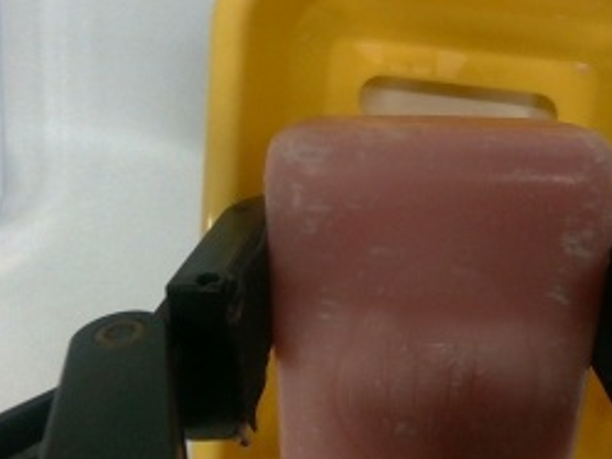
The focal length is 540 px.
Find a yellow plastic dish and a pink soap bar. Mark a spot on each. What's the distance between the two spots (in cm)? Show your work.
Yellow plastic dish: at (600, 23), depth: about 9.9 cm
Pink soap bar: at (441, 217), depth: about 6.5 cm
Gap across the image: about 4.9 cm
Depth gap = 9.9 - 6.5 = 3.4 cm
Total distance = sqrt(gap across the image^2 + depth gap^2) = sqrt(4.9^2 + 3.4^2) = 6.0 cm
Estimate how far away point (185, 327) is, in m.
0.065
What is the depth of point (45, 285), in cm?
13.9
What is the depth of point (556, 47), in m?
0.108
